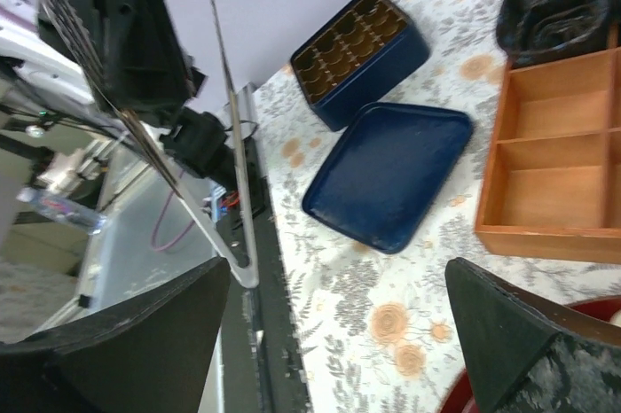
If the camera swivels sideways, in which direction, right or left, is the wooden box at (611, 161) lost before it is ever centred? left
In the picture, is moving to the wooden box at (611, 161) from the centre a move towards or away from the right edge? towards
